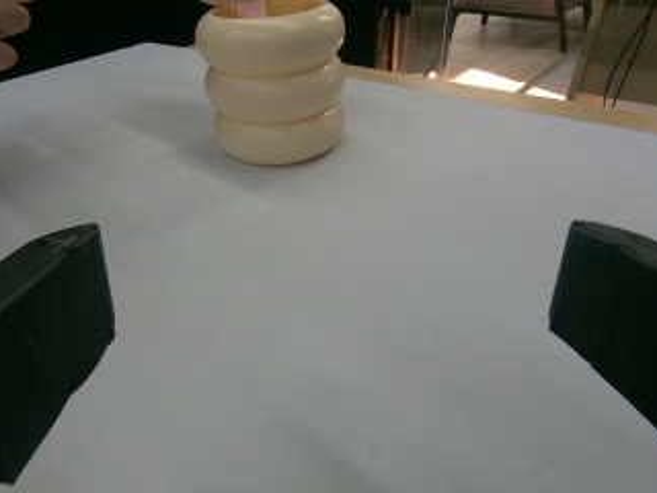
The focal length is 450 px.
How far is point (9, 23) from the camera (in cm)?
29.0
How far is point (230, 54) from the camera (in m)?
0.280
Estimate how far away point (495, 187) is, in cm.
28.8
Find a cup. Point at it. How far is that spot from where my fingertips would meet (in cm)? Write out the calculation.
Where the fingertips would meet: at (334, 272), depth ≈ 11.2 cm
Cup: at (276, 70), depth ≈ 28.5 cm
Forward = object depth − fingertip depth = 28.5 − 11.2 = 17.3 cm
Right of the fingertips ≈ -2.3 cm
Down from the fingertips ≈ -11.9 cm
Straight-line distance = √(forward² + right² + down²) = √(17.3² + (-2.3)² + (-11.9)²) = 21.1 cm
